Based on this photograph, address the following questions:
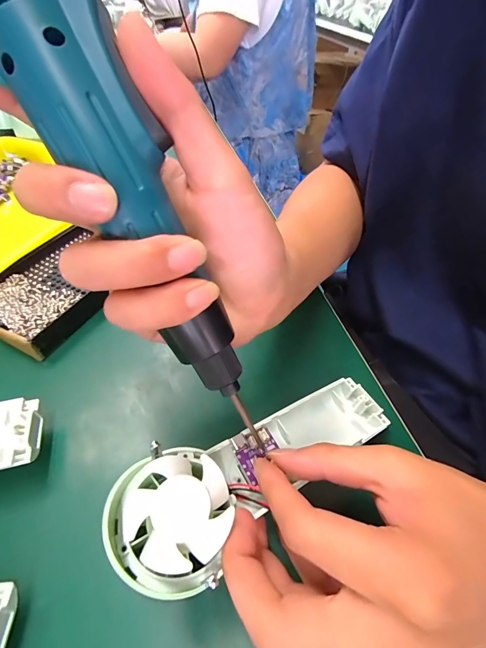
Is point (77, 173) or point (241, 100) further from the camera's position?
point (241, 100)

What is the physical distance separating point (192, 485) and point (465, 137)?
0.276m

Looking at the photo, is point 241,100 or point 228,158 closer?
point 228,158

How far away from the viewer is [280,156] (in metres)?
0.949

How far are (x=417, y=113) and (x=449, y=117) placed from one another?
21 mm

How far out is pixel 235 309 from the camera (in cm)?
16.2

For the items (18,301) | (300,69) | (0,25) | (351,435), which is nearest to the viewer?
(0,25)

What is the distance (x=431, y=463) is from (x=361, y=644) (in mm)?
81

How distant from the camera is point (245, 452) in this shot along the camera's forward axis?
0.186m

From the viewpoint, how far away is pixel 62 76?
0.354 feet

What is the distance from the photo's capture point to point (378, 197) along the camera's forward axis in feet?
0.927

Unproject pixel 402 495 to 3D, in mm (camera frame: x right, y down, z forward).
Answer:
(71, 76, 143)

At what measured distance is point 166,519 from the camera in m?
0.144

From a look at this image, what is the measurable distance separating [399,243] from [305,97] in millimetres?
820

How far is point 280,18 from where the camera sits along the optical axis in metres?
0.735

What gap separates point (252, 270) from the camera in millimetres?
149

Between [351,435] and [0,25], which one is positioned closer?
[0,25]

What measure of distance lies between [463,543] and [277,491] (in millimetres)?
73

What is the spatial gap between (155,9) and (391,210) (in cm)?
215.5

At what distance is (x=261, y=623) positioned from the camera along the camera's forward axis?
0.383ft

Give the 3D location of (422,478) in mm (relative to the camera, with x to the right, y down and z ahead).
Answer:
(83, 71, 148)

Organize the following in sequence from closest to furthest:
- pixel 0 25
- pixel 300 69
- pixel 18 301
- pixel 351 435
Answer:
1. pixel 0 25
2. pixel 351 435
3. pixel 18 301
4. pixel 300 69

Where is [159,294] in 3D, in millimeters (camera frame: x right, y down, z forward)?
(-32, -11, 124)
